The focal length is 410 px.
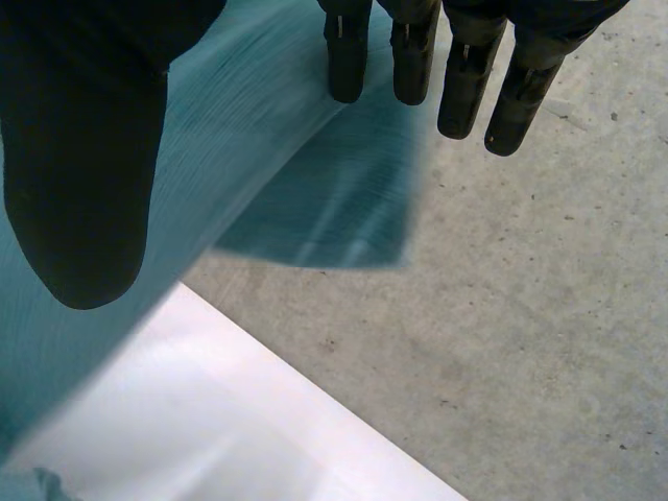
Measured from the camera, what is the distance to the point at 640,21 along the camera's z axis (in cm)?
55.6

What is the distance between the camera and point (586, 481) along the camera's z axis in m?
0.594

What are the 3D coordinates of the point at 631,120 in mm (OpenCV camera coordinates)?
(417, -175, 563)

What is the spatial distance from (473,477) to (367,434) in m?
0.175

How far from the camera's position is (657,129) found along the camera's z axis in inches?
21.83

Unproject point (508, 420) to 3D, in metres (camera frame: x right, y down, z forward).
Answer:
(0.272, 0.264, 0.622)

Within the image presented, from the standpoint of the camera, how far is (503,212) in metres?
0.615

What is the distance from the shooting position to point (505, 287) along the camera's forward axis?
61.7 cm

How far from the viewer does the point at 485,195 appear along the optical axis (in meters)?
0.620

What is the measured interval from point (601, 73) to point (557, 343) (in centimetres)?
39.0

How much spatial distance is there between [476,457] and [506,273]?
0.956 ft

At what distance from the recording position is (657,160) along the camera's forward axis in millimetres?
556

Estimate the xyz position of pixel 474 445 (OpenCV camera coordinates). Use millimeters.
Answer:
(225, 309, 637)

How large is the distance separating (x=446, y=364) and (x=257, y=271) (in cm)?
35.0

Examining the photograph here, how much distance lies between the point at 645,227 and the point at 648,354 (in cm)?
17.7

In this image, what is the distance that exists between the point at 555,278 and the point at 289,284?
415 mm

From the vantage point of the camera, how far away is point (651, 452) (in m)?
0.569

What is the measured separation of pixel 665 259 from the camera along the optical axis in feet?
1.829
